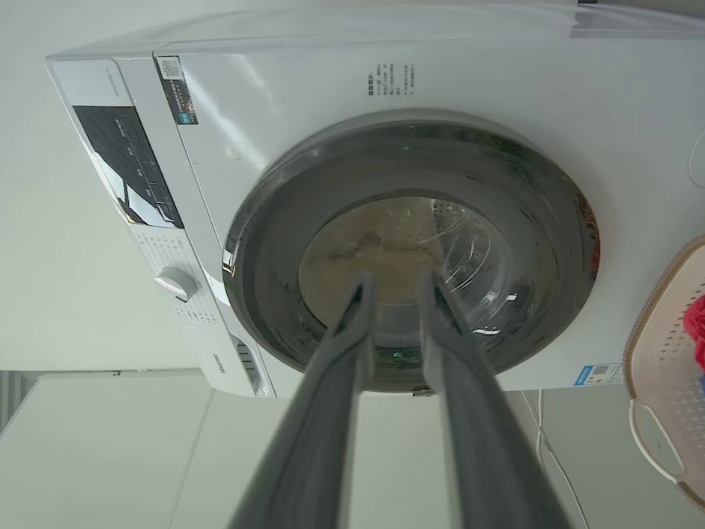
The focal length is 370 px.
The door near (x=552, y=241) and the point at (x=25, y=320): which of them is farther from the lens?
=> point at (x=25, y=320)
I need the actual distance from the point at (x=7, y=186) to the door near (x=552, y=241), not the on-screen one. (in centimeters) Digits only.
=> 145.0
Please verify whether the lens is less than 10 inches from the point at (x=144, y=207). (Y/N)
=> N.
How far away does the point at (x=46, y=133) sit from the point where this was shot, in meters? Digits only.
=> 1.038
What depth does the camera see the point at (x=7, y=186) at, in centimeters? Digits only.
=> 114.0
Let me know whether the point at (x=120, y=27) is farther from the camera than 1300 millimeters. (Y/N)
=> N.
